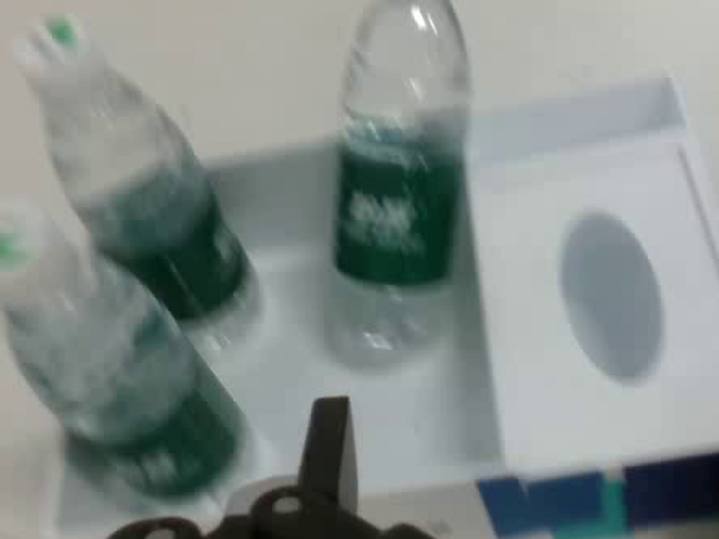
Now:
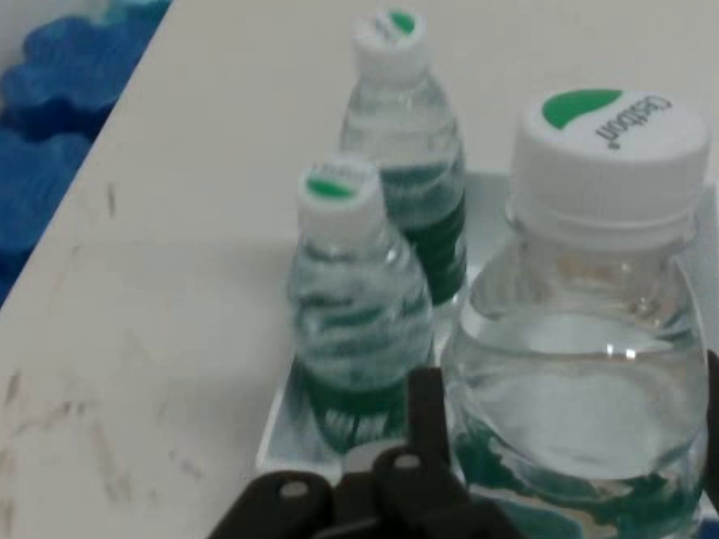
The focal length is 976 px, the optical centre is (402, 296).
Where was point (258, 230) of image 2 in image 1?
hidden
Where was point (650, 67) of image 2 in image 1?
out of view
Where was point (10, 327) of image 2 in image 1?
out of view
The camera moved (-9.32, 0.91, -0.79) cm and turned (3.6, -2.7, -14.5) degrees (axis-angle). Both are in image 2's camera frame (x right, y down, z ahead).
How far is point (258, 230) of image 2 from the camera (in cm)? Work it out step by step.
Same point in image 1: hidden, so can't triangulate
Depth by eye ≈ 60.0 cm
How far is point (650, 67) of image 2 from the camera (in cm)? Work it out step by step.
Same point in image 1: out of view, so can't triangulate
Depth by eye ≈ 67.9 cm
